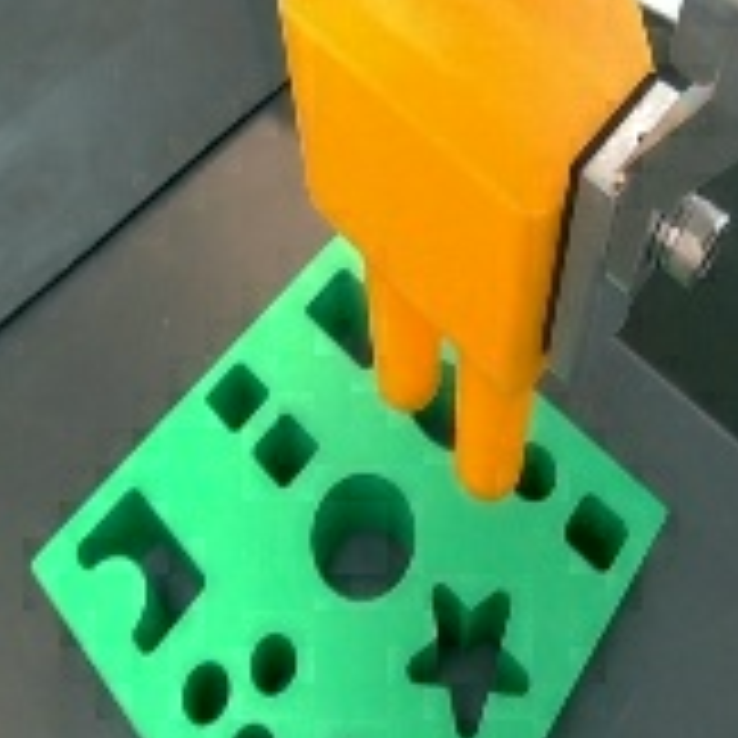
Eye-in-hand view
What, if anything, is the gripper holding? The gripper does not appear to be holding anything.
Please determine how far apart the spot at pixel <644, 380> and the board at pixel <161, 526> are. 29.8 centimetres.
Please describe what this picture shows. An orange gripper with two rounded prongs, beside metal hardware, is positioned above a green board with variously shaped cut-outs on a dark grey surface.
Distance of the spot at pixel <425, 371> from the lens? 19.2 centimetres.
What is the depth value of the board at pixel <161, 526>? 38.4 centimetres.
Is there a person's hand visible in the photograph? No, there is not.
